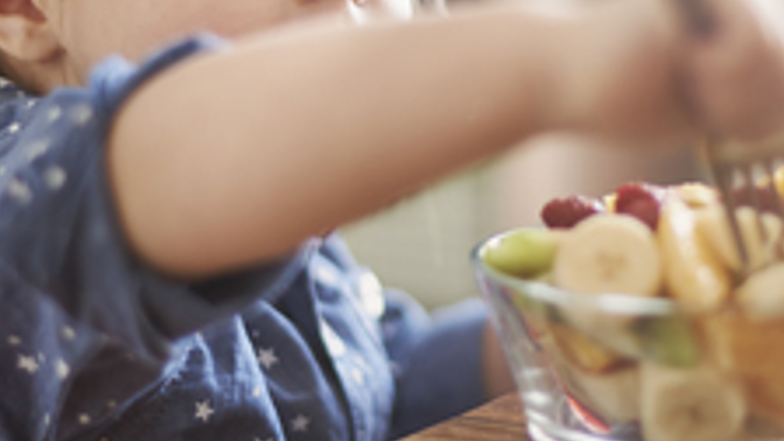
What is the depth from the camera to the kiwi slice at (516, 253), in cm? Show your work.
Edges: (480, 253), (556, 253)
Physical size across the view ≈ 2.8 cm
Size in pixels = 556 − 480 = 76 px
Focal length ≈ 1450 px
Depth = focal length × physical size ÷ size in pixels = 1450 × 2.8 ÷ 76 = 53.4 cm
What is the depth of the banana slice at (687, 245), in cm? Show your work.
Edges: (676, 191), (697, 310)
Physical size across the view ≈ 4.0 cm
Size in pixels = √((697 − 676)² + (310 − 191)²) = 121 px
Depth = focal length × physical size ÷ size in pixels = 1450 × 4.0 ÷ 121 = 47.9 cm
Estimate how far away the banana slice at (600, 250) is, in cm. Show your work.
Edges: (554, 259), (661, 259)
Physical size across the view ≈ 3.6 cm
Size in pixels = 661 − 554 = 107 px
Depth = focal length × physical size ÷ size in pixels = 1450 × 3.6 ÷ 107 = 48.8 cm
